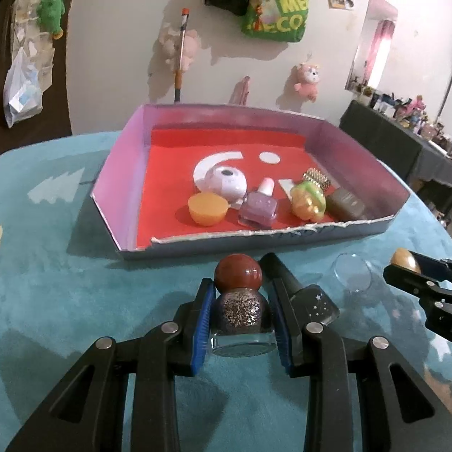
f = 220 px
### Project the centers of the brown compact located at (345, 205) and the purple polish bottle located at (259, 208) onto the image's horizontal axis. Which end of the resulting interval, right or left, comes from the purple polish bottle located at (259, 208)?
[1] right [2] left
[2] left

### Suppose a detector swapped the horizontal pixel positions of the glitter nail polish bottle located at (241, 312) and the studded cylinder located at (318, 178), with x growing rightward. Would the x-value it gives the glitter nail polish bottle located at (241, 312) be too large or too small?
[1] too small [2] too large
[2] too large

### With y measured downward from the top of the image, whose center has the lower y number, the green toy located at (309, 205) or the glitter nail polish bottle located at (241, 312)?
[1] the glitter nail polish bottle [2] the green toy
[2] the green toy

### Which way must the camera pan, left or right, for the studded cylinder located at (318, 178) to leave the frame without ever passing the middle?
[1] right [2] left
[2] left

